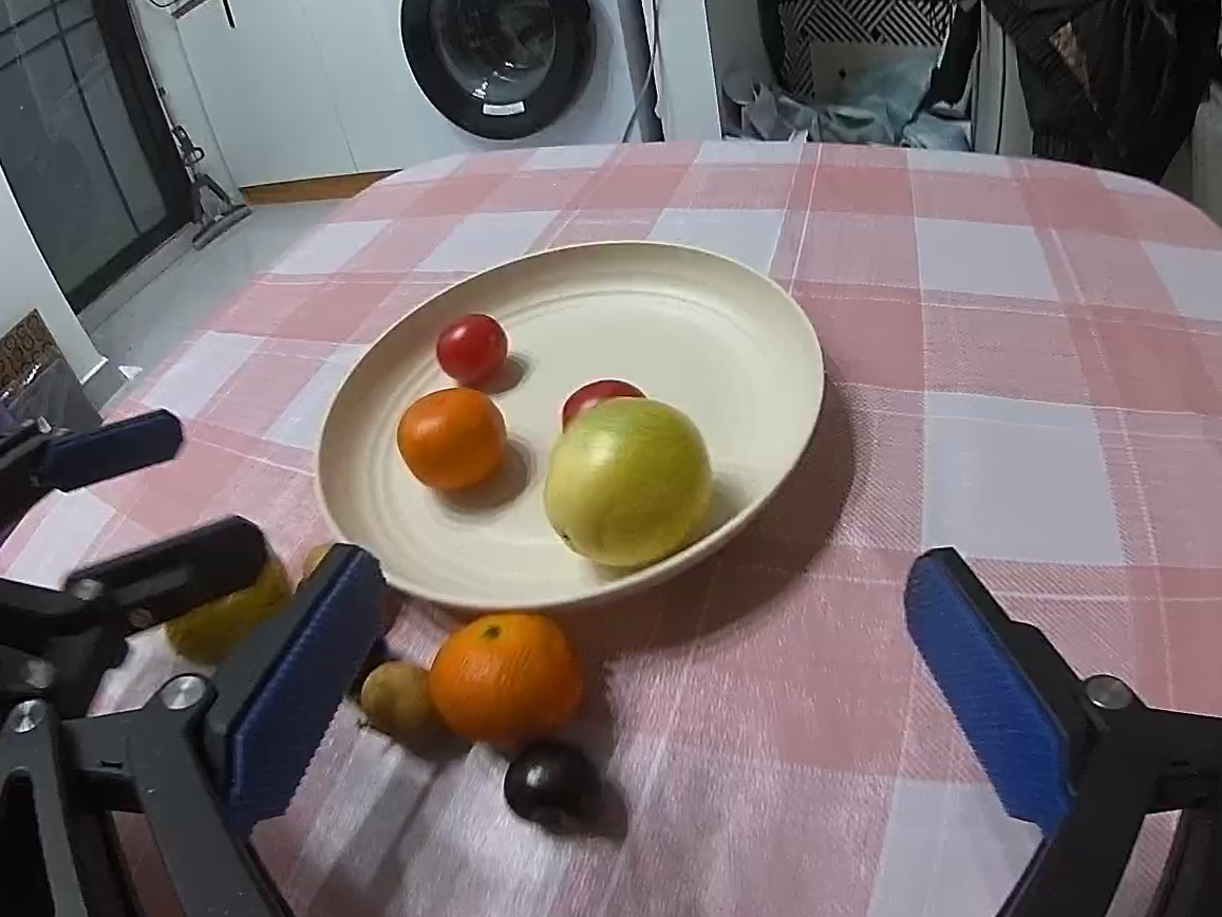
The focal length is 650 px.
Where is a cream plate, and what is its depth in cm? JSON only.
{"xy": [699, 331], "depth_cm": 27.4}
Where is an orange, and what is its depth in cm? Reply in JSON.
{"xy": [506, 679], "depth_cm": 14.2}
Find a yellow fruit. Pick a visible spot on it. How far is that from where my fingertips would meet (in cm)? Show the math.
Where the fingertips would meet: at (651, 559), depth: about 12.9 cm
Yellow fruit: at (628, 479), depth: about 17.1 cm
Ahead = object depth - fingertip depth = 17.1 - 12.9 = 4.2 cm
Right of the fingertips: about -0.6 cm
Down from the fingertips: about -1.0 cm
Total distance = sqrt(ahead^2 + right^2 + down^2) = sqrt(4.2^2 + (-0.6)^2 + (-1.0)^2) = 4.4 cm
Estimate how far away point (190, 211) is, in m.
1.882
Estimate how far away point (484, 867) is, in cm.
13.0
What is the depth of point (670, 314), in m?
0.287
